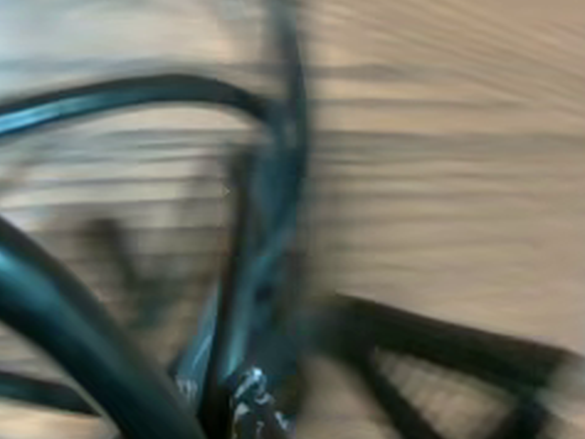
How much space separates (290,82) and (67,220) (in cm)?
8.7

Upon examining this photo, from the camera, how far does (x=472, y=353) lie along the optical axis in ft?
0.828

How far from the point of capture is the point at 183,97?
23.3 cm

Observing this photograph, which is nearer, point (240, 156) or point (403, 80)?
point (240, 156)

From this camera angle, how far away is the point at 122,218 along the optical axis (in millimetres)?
226

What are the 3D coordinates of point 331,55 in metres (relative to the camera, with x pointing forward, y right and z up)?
(0.269, 0.013, 0.055)

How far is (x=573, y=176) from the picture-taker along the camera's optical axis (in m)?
0.375

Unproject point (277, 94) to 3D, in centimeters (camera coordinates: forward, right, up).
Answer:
(25.6, -0.5, 4.0)

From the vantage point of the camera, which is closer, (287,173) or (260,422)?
(260,422)

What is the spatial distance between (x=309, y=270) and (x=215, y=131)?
6.2 centimetres

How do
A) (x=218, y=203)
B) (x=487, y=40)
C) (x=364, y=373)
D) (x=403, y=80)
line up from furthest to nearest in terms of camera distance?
(x=487, y=40), (x=403, y=80), (x=364, y=373), (x=218, y=203)

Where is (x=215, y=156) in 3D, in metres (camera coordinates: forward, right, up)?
(0.244, -0.024, 0.019)

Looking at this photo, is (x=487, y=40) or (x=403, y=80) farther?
(x=487, y=40)

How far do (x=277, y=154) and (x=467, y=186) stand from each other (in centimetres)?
9.9

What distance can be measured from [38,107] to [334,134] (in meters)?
0.107

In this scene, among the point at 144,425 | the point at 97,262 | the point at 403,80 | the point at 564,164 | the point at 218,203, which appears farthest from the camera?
the point at 564,164

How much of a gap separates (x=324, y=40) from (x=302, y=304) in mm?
89

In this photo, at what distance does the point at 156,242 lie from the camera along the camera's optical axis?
235 mm

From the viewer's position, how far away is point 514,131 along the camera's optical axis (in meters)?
0.341

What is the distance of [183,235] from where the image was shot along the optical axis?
0.240 m

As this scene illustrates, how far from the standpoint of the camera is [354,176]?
0.284m

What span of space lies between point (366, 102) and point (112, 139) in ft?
0.329

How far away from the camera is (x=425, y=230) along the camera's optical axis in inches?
12.32
